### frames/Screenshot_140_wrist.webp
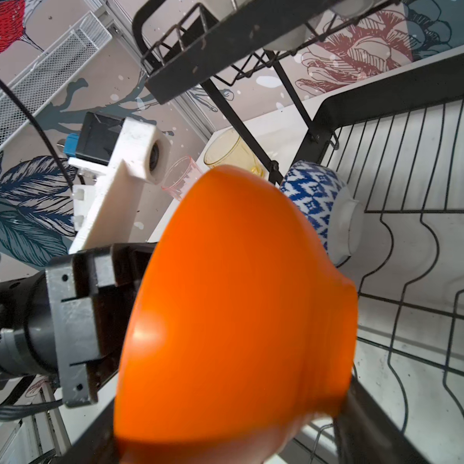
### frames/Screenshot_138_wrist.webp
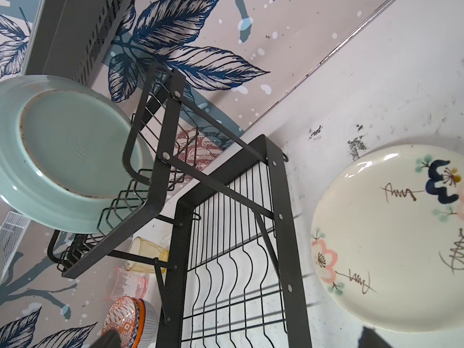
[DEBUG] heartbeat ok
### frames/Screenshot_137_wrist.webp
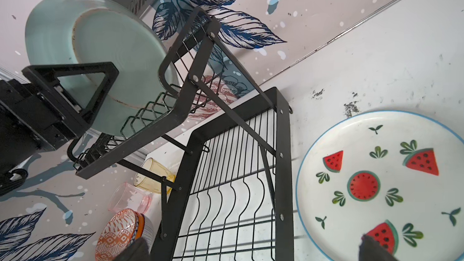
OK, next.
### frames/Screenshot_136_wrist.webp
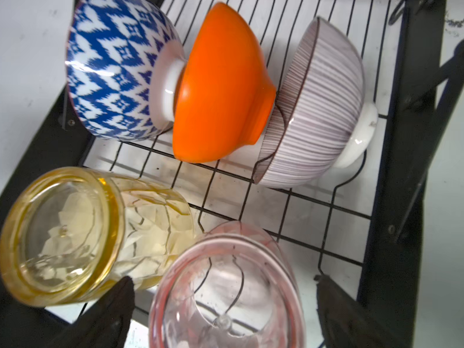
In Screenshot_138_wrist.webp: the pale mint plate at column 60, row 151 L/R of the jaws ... Left.
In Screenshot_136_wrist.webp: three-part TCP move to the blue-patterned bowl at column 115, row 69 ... Left by 69 millimeters, up by 86 millimeters, forward by 80 millimeters.
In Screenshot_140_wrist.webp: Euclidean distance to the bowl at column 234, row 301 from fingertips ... 45 millimeters.
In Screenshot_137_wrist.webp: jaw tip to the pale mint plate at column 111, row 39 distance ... 308 millimeters.
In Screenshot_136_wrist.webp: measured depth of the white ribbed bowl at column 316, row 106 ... 99 millimeters.
